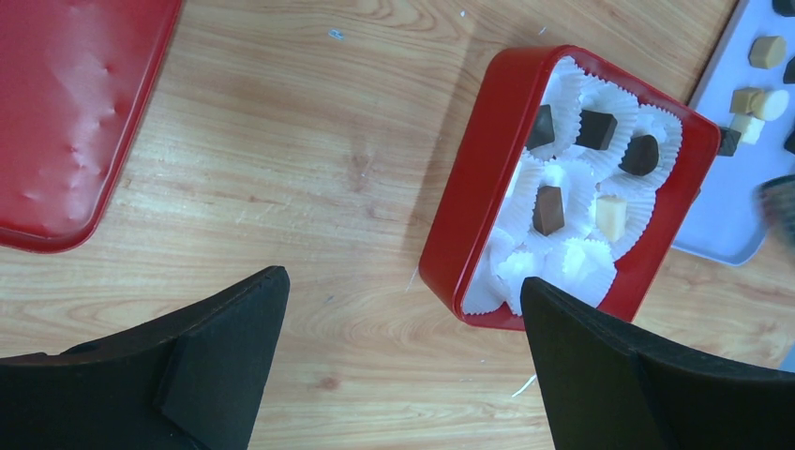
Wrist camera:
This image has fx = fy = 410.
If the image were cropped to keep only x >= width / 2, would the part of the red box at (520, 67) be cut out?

no

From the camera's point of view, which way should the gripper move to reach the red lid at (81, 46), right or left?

left

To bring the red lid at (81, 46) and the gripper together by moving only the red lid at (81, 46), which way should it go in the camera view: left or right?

right

